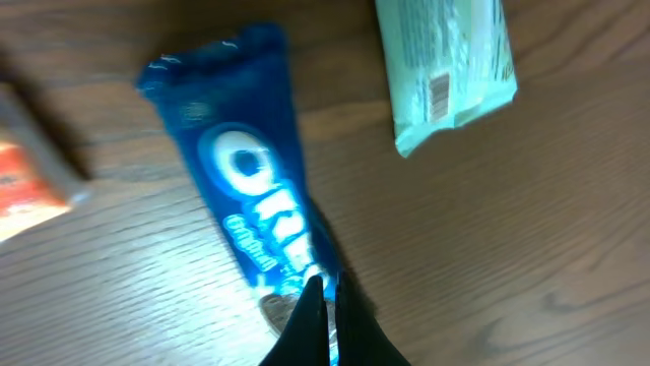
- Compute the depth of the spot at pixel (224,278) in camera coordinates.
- Its depth is about 17.9 centimetres.
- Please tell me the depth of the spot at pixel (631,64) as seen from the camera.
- Depth: 23.6 centimetres.
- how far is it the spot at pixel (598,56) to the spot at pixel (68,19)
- Best guess: 30.6 centimetres.
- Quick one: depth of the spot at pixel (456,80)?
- That's 16.7 centimetres.
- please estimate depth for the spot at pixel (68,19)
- I'd say 12.9 centimetres.
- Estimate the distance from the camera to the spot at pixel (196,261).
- 17.1 centimetres or so.
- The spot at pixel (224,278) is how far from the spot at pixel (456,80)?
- approx 16.0 centimetres
